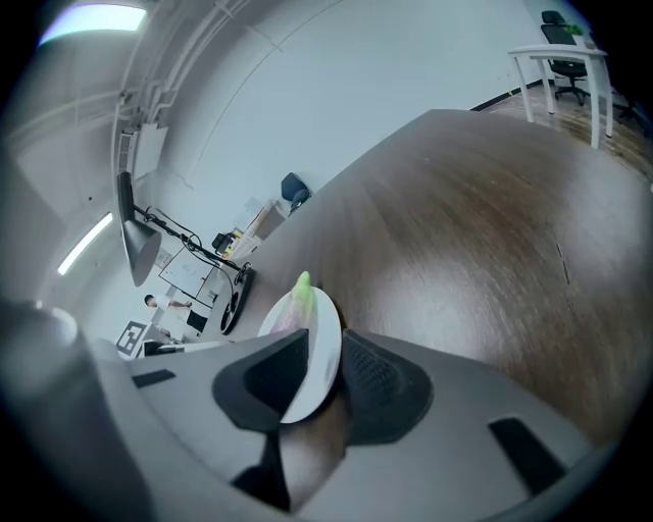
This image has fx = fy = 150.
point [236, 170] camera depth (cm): 201.1
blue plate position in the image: Can't see any blue plate
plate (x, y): [319, 348]
